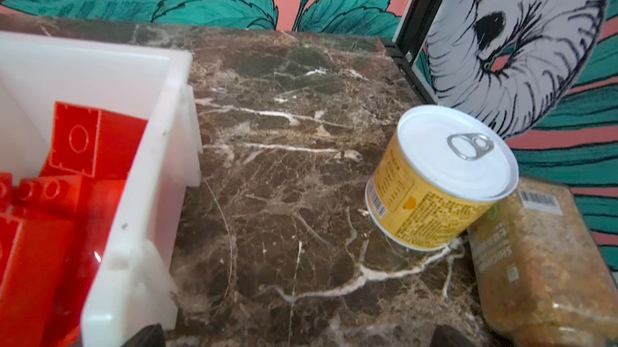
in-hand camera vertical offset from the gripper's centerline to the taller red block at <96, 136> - 0.050 m up
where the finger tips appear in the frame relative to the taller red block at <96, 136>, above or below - below
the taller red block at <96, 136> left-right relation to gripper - left
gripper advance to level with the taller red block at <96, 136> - 0.064 m
